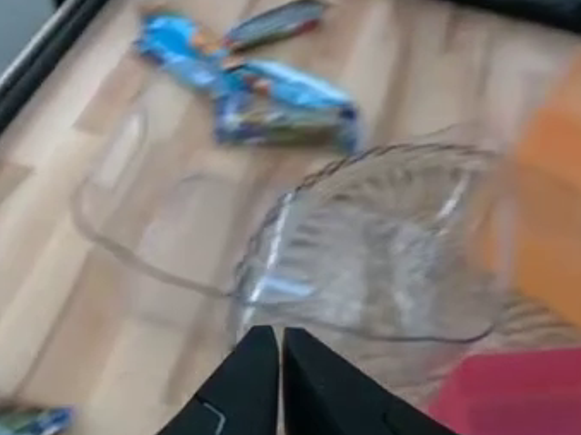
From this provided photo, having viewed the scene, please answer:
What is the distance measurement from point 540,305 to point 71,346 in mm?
354

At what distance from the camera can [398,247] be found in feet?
1.512

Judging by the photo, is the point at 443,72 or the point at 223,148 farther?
the point at 443,72

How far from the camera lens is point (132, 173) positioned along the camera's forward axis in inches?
18.54

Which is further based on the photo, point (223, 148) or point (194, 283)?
point (223, 148)

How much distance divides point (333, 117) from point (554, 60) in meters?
0.281

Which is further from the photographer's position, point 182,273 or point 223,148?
point 223,148

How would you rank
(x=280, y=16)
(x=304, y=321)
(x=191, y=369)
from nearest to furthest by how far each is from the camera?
(x=191, y=369)
(x=304, y=321)
(x=280, y=16)

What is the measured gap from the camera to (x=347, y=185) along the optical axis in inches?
19.35

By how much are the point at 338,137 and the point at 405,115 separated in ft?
0.276

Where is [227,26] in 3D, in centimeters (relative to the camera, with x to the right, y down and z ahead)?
(-6.9, -20.3, 60.1)

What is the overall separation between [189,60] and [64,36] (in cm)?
13.3

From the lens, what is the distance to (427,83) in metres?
0.590

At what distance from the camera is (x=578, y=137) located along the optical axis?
0.568 meters

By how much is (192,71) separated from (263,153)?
11.0 centimetres

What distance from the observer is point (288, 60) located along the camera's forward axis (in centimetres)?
58.2

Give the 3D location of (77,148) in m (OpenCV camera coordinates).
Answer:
(-0.189, -0.062, 0.479)

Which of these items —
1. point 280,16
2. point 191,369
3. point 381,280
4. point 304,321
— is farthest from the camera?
point 280,16

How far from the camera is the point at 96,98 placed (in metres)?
0.516

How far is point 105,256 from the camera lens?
420 mm

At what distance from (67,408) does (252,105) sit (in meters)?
0.318

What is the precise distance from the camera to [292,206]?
46.9 cm

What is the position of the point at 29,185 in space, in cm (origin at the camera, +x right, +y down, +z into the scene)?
(-22.0, -2.7, 44.8)
